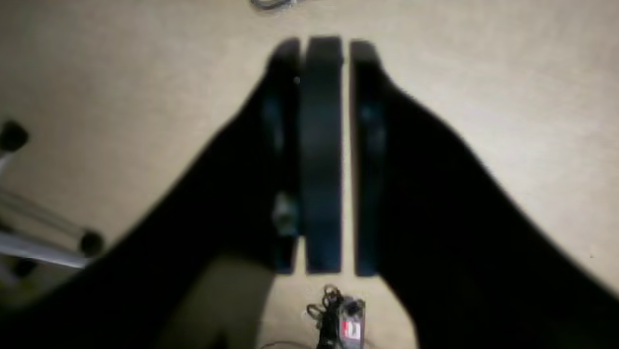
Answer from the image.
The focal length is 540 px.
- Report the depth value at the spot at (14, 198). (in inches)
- I'd estimate 62.4 inches.
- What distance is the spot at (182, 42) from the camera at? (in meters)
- 1.058 meters or so.
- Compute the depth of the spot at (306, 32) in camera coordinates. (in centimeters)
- I'd estimate 95.7 centimeters.
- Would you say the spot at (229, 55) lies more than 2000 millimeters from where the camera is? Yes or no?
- no
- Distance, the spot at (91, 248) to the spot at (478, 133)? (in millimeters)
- Somewhere around 1182 millimeters.
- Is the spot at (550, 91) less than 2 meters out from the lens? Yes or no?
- yes
